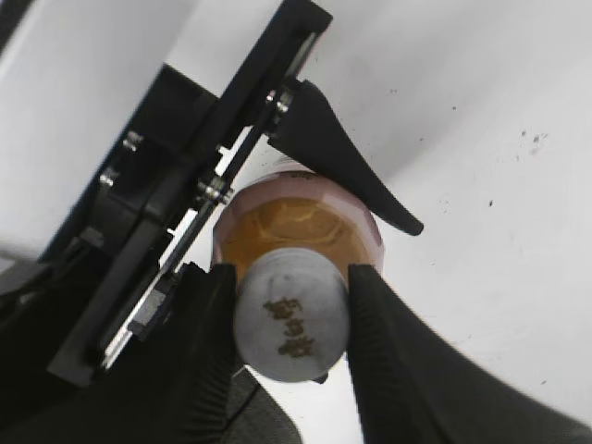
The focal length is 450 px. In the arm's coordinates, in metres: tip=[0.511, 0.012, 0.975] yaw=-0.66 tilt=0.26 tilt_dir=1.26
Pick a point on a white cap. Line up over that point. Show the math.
White cap: at (293, 324)
Going straight down, the gripper lands at: (293, 300)
Error right in the picture ≈ 0.001 m
Error up in the picture ≈ 0.002 m
Picture right, in the arm's axes = (cos(yaw), sin(yaw)) = (cos(-0.66), sin(-0.66)) = (0.790, -0.613)
Picture up, in the arm's axes = (-sin(yaw), cos(yaw)) = (0.613, 0.790)
Move = error right × picture right + error up × picture up = 0.001 × (0.790, -0.613) + 0.002 × (0.613, 0.790) = (0.002, 0.001) m
Goal = tip + move = (0.511, 0.012) + (0.002, 0.001) = (0.513, 0.013) m
Distance to move = √(0.002² + 0.001²) = 0.002 m
Lined up before moving (within 0.02 m)? 0.002 < 0.02, so yes
